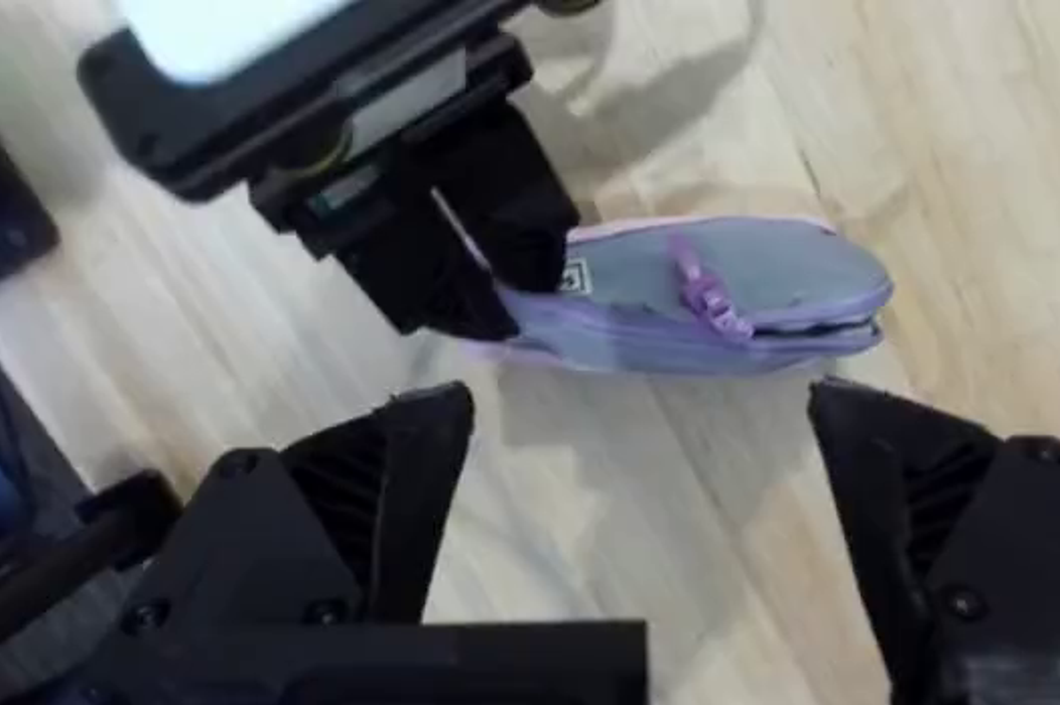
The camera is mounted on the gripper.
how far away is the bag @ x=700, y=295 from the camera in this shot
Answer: About 32.5 cm
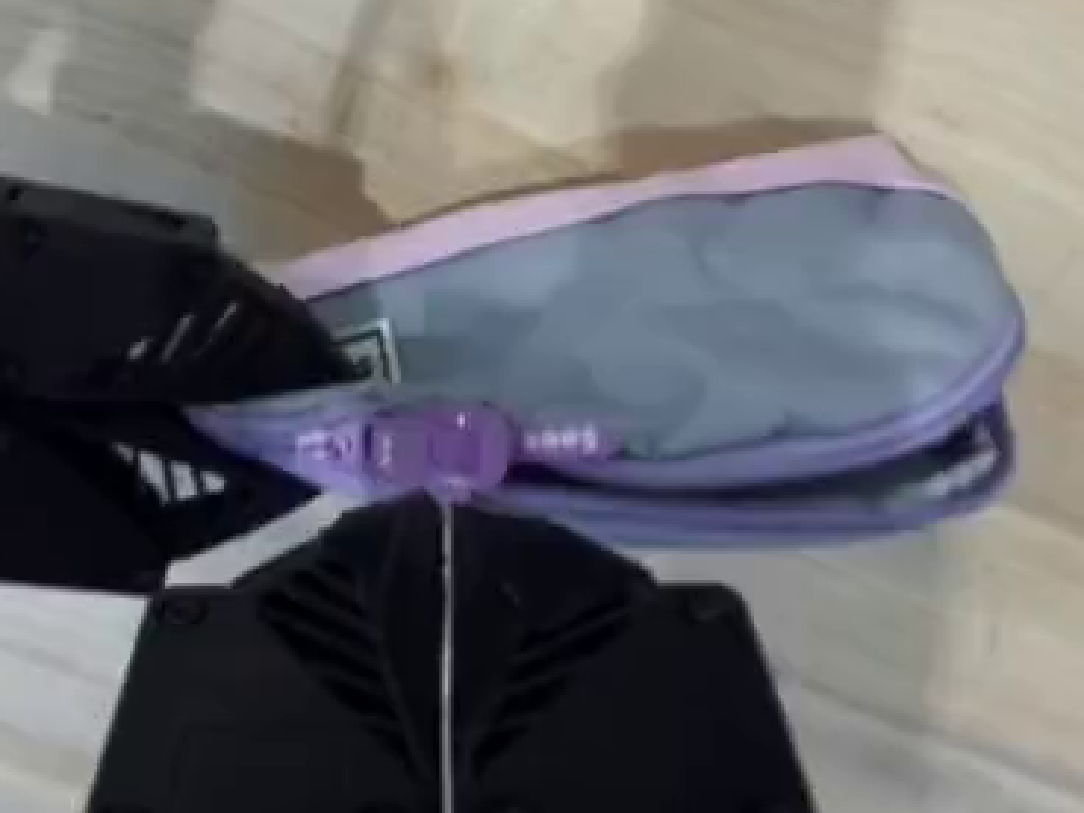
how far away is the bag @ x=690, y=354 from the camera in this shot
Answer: About 24.8 cm
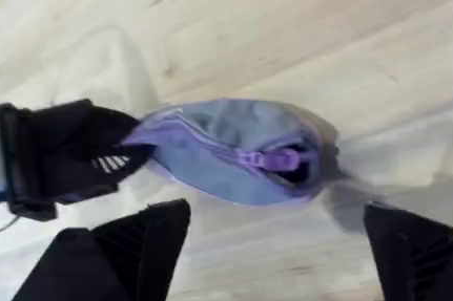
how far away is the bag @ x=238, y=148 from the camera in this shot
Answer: About 32.9 cm
